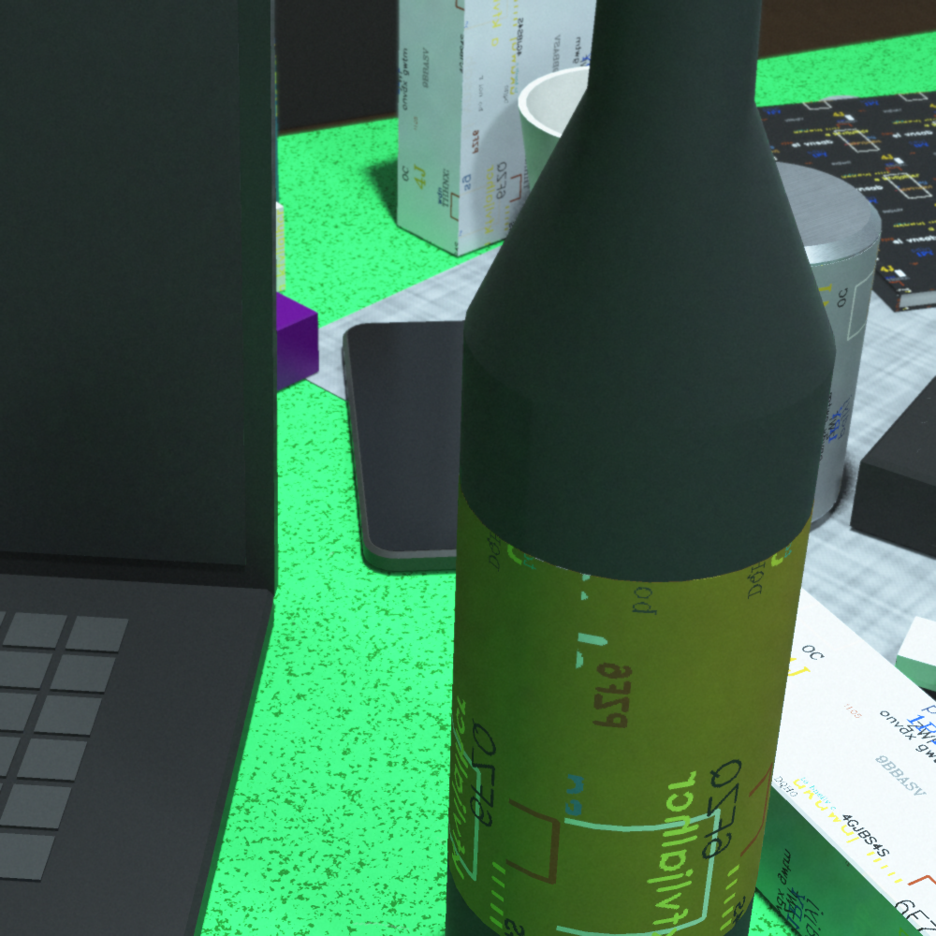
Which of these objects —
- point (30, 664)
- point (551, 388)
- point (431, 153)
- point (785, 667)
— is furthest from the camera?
point (431, 153)

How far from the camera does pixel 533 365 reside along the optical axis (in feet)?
1.22

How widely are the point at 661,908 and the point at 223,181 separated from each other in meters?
0.24

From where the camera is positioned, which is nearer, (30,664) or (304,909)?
(304,909)

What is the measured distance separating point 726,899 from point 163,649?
8.21 inches

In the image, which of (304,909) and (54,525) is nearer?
(304,909)

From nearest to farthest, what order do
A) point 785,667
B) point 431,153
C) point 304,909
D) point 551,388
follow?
point 551,388 < point 785,667 < point 304,909 < point 431,153

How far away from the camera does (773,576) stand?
0.40 meters

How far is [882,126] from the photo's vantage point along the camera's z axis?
3.092 feet

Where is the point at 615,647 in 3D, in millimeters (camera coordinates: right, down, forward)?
(30, 36, 393)

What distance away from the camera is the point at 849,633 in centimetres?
55.5

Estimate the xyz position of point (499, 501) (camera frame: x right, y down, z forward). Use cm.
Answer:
(0.6, 0.7, 39.1)

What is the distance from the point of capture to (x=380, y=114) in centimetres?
251.2

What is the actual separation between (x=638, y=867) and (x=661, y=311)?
0.441 ft

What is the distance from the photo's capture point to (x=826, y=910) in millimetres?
493

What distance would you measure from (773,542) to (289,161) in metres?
0.56

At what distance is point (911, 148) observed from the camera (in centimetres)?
92.1

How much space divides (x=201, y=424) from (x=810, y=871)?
0.22 meters

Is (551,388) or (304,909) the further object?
(304,909)

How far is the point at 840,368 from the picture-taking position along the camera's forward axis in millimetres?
630

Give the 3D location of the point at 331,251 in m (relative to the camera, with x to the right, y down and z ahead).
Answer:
(-0.059, -0.094, 0.835)

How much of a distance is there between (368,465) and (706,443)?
0.32m

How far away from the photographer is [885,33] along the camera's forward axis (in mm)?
2821
